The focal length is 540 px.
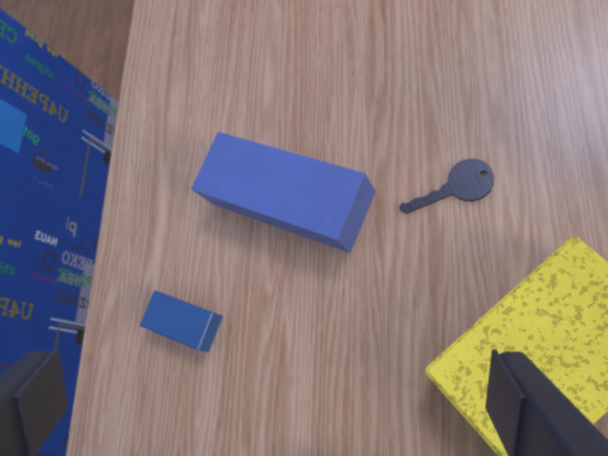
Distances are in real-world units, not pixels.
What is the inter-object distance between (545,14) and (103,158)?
2.500 ft

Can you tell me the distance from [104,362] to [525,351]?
10.86 inches

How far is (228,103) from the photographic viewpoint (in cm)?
41.1

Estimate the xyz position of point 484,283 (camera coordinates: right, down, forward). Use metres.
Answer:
(0.104, 0.032, 0.311)

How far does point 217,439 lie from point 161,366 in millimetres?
63

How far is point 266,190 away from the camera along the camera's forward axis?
341mm

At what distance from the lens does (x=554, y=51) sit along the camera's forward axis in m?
0.339

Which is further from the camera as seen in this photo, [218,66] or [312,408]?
[218,66]

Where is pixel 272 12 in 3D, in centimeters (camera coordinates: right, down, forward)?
(-2.5, -16.8, 42.4)

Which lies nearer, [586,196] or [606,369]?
[606,369]

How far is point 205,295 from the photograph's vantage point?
368mm

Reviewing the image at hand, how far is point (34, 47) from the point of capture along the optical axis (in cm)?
79.8

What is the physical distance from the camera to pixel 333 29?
0.399 m

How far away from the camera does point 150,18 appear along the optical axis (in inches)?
18.36

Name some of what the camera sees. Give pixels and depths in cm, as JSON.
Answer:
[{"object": "key", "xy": [458, 185], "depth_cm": 33.1}, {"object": "block", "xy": [286, 190], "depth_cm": 33.7}, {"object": "sponge", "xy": [541, 329], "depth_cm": 26.3}]

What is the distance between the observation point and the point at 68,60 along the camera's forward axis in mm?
1529

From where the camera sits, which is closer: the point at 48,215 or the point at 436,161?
the point at 436,161

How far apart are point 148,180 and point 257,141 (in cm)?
9.2
